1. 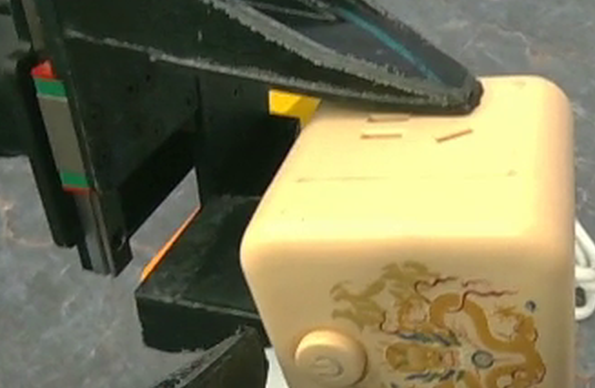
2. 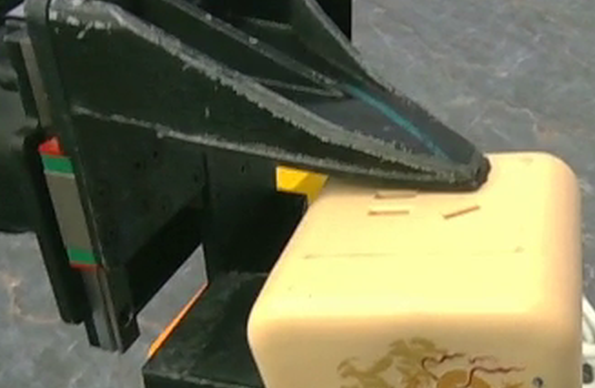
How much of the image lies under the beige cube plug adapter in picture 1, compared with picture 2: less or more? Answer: more
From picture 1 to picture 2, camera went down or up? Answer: up
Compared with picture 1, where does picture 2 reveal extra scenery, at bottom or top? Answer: top
